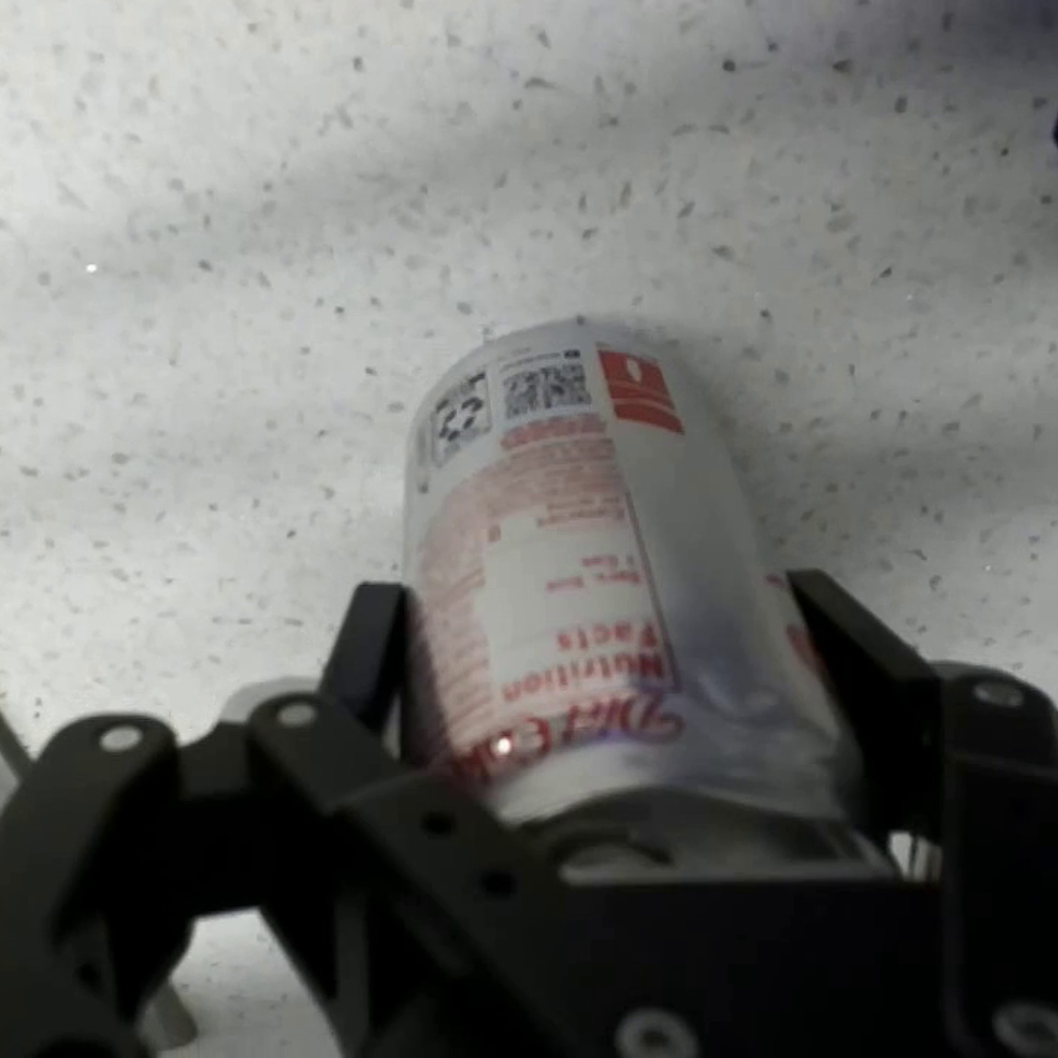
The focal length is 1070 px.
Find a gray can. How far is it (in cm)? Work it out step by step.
Location: (557, 544)
Endpoints: (403, 573), (780, 570)
Size in the image = sqrt((780 - 403)^2 + (573 - 570)^2) = 377 px
True size ≈ 5.4 cm
Depth = focal length * true size / size in the image = 1070 * 5.4 / 377 = 15.3 cm
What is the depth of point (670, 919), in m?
0.087
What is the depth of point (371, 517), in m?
0.216
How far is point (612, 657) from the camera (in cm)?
12.8
